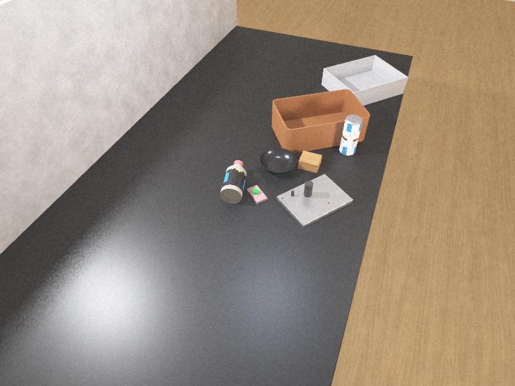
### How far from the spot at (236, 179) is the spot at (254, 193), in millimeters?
73

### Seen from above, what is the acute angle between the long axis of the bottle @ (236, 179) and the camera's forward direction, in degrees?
7

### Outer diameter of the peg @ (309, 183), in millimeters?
24

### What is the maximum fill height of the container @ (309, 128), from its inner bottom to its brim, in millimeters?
97

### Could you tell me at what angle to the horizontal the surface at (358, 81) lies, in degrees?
0

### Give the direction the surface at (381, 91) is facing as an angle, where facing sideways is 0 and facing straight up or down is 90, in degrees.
0

